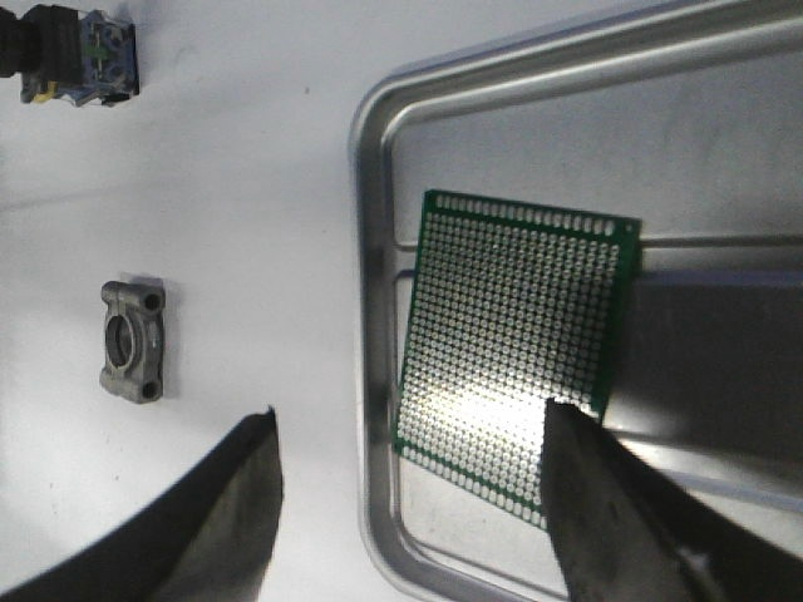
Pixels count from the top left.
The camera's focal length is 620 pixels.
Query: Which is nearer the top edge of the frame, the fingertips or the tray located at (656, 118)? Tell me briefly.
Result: The tray located at (656, 118) is closer to the top edge than the fingertips.
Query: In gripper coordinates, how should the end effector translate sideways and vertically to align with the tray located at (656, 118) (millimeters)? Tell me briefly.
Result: You'd move 52 mm to the right and 58 mm up.
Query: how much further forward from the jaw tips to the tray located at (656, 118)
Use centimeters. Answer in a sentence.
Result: Moving straight along its axis, the tool tip reaches the level of the tray located at (656, 118) after 4.0 cm.
